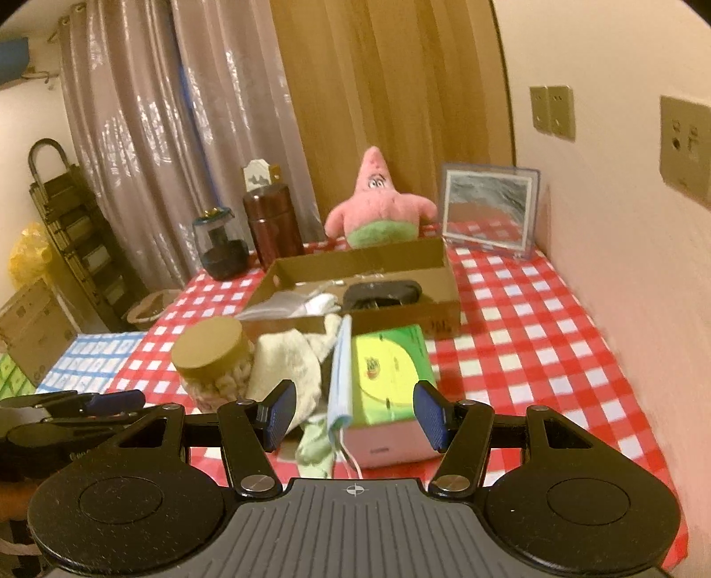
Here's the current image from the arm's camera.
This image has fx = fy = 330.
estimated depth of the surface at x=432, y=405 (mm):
113
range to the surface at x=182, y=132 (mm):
1427
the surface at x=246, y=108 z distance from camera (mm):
1376
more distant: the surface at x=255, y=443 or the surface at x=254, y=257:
surface at x=254, y=257
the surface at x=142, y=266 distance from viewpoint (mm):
2036
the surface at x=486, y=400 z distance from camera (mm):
357
